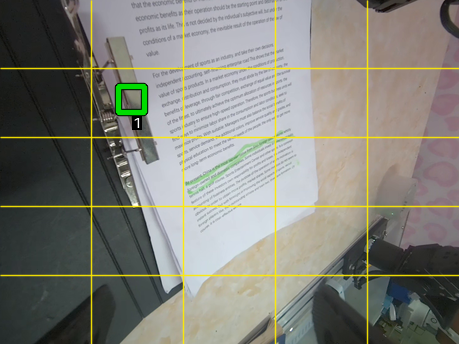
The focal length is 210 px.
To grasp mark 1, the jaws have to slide left.
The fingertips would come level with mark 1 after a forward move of 7 centimeters.
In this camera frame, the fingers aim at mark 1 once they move up.
